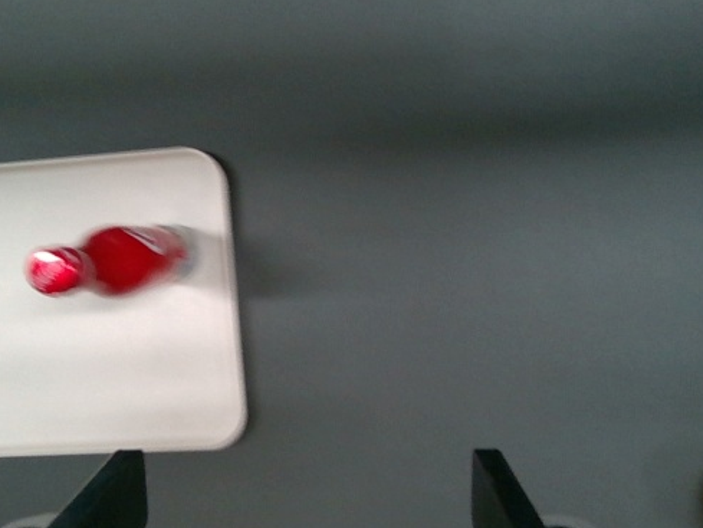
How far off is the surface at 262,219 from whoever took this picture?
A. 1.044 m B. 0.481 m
B. 0.481 m

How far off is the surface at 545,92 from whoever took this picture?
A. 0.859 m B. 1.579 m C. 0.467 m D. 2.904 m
C. 0.467 m

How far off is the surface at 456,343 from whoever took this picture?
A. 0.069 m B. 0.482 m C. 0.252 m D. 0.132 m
B. 0.482 m

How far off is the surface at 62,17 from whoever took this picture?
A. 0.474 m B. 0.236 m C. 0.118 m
A. 0.474 m

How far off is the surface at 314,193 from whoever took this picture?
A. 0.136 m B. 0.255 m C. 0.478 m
C. 0.478 m

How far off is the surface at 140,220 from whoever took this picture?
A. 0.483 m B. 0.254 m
A. 0.483 m

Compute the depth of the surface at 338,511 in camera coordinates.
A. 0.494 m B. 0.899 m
A. 0.494 m

